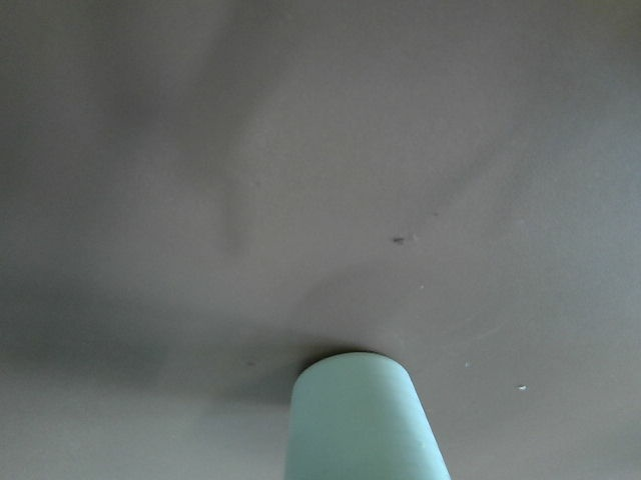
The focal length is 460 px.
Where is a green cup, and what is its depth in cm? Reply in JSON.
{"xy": [359, 427], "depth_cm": 17.5}
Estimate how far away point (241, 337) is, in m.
0.202
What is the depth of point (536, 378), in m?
0.244
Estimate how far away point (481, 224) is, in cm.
16.9
